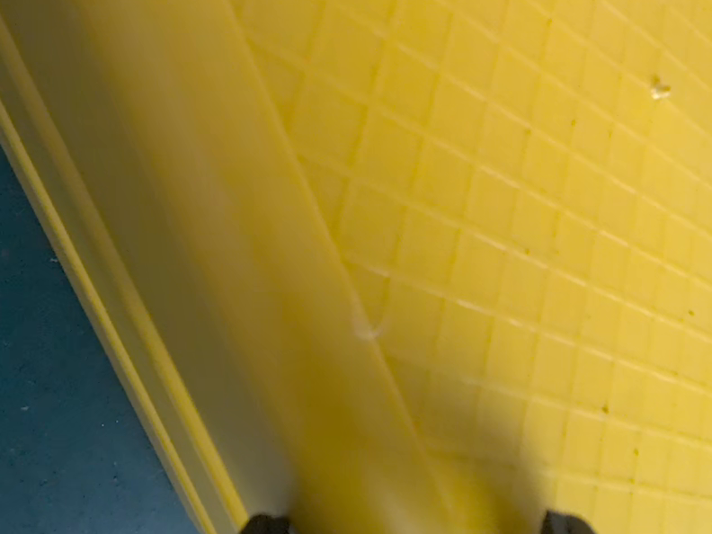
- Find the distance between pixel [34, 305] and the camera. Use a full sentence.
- Along the camera's viewing axis, pixel [34, 305] is 25.9 centimeters out.
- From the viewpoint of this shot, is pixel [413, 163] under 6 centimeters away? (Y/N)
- N.
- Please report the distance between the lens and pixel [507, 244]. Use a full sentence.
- Pixel [507, 244] appears at a camera distance of 9.1 centimeters.
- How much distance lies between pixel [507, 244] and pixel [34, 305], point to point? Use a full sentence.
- The Euclidean distance from pixel [507, 244] to pixel [34, 305] measures 22.6 centimeters.
